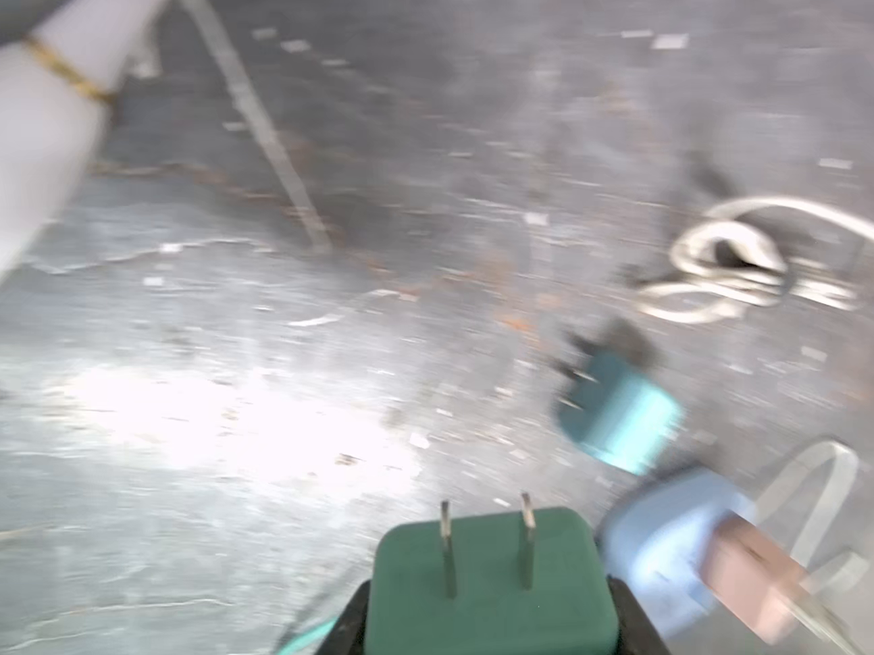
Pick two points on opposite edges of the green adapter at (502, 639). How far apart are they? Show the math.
Real span ≈ 3.9 cm
Edges: (364, 642), (617, 638)
Apparent span = √((617 - 364)² + (642 - 638)²) = 253 px
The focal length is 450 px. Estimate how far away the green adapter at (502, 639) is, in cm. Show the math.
Depth = focal length × real span / apparent span = 450 × 3.9 / 253 = 6.9 cm
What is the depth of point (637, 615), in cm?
8.3
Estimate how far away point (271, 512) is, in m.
0.17
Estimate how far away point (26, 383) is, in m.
0.12
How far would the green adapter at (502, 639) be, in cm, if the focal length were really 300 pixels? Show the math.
Depth = focal length × real span / apparent span = 300 × 3.9 / 253 = 4.6 cm
